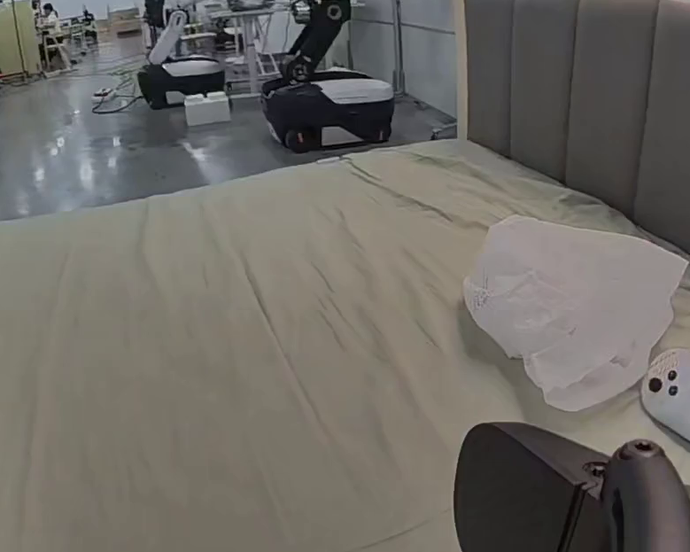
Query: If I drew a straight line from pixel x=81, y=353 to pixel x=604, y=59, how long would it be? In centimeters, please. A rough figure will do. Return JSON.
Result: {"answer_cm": 87}
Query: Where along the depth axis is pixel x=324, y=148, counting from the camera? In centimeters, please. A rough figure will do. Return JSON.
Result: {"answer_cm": 263}
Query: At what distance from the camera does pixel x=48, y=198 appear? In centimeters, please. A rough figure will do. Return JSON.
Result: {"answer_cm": 228}
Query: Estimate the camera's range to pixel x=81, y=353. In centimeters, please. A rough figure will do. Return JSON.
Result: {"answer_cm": 52}
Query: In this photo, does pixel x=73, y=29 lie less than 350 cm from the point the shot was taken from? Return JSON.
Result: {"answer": false}
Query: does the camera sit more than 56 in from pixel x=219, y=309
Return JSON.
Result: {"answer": false}
